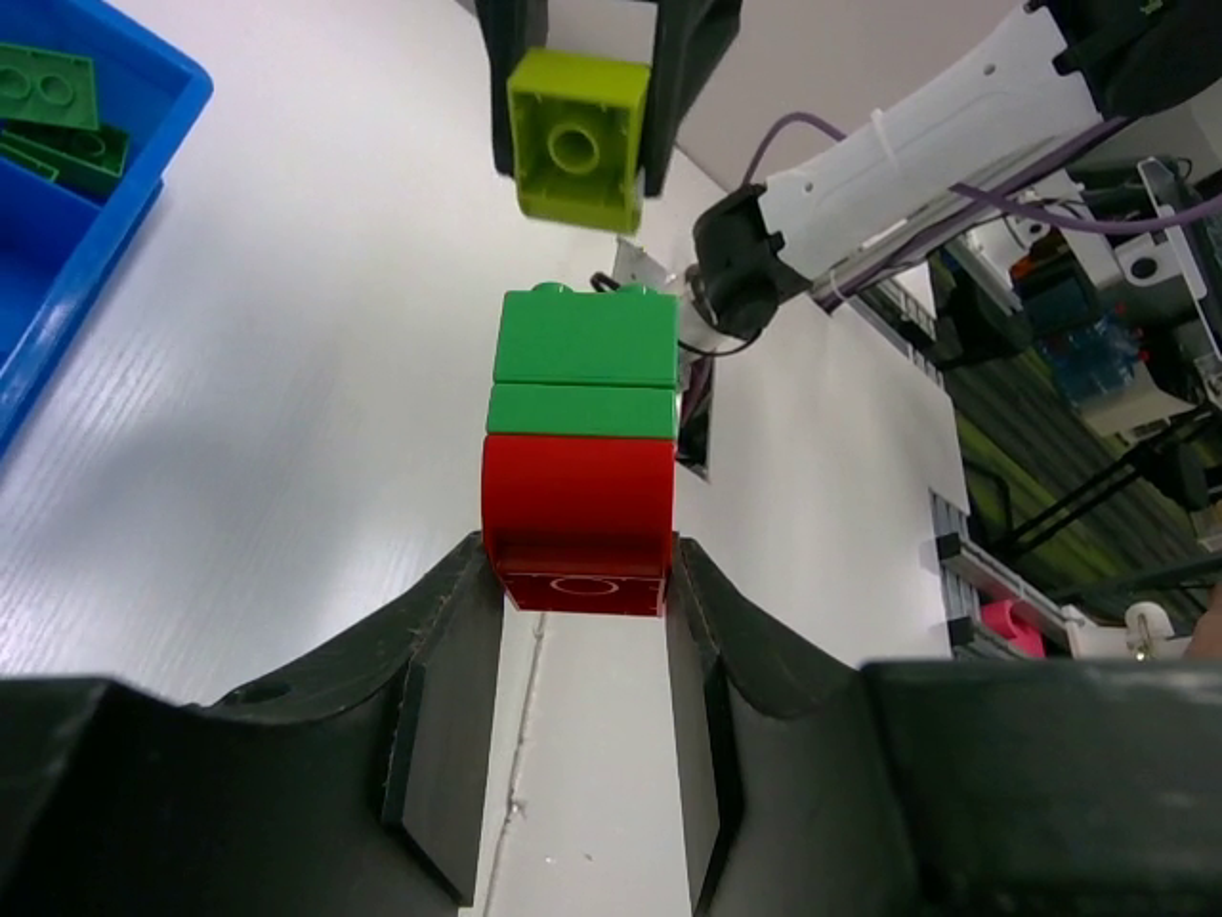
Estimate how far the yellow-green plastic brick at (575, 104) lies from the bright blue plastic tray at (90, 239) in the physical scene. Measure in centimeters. Estimated: 23.0 centimeters.
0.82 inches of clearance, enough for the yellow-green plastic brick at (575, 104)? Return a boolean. False
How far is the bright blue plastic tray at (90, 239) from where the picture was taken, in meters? It's 0.294 meters away.
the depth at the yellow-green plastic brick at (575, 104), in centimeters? I'd estimate 17.9 centimeters.
